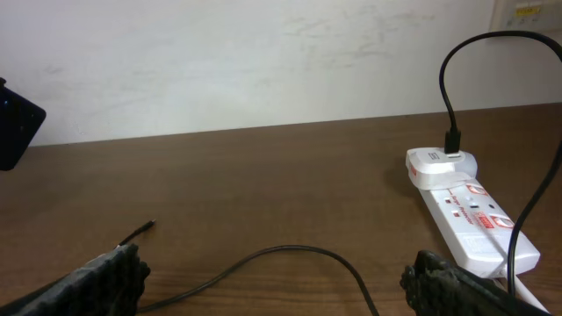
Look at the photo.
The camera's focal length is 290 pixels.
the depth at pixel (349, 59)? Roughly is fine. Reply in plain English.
Estimated at 22 inches.
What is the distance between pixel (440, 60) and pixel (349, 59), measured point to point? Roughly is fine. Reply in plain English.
roughly 7 inches
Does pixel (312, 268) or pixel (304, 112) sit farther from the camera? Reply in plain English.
Pixel (304, 112) is farther.
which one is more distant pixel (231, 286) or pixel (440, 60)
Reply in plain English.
My answer is pixel (440, 60).
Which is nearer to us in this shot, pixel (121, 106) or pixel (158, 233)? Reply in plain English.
Pixel (158, 233) is closer.
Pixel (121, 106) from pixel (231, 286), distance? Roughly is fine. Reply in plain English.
Just about 21 inches.
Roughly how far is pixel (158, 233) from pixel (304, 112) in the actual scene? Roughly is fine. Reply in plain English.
Just about 15 inches.
